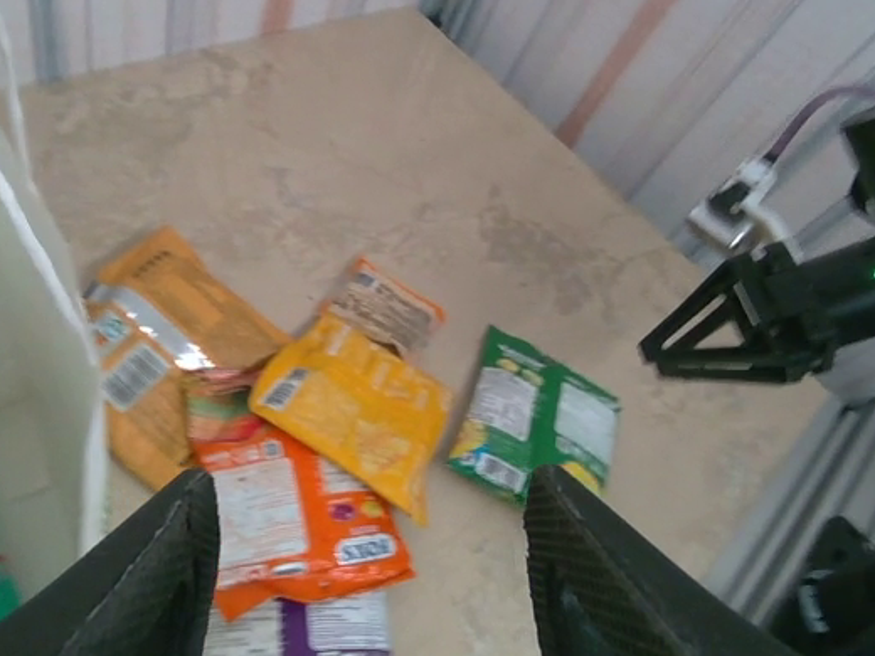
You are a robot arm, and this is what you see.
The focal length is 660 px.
Query: If the purple packet at column 332, row 638 were pushed straight away from the teal packet at column 534, row 414, which way would it move from the camera's view, left or right?
Result: Left
Query: If a scanner read the photo column by column starting from the left, which would it reach first: the yellow packet at column 371, row 411 or the teal packet at column 534, row 414?
Result: The yellow packet
Query: Rejecting the object shown lower in the frame, which of the purple packet at column 332, row 638 or the teal packet at column 534, row 414 would be chosen?
Result: The teal packet
